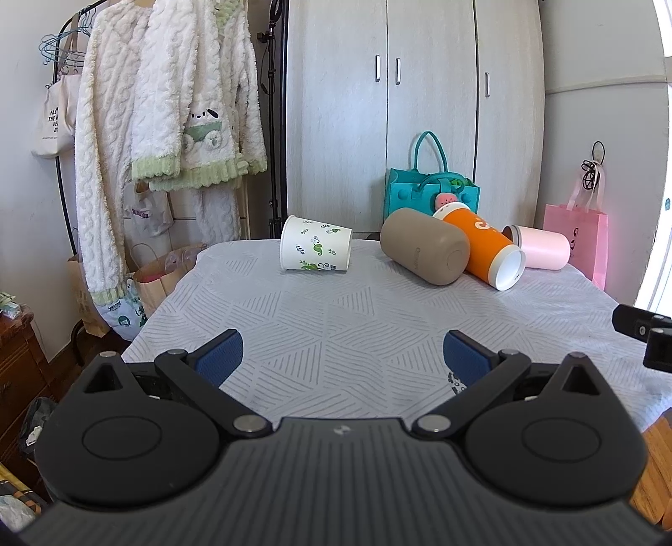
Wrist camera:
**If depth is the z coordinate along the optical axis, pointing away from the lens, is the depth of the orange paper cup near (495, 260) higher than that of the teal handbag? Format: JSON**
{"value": "no"}

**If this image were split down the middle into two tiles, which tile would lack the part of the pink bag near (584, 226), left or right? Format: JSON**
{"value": "left"}

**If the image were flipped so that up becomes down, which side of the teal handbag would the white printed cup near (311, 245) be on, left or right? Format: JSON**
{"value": "left"}

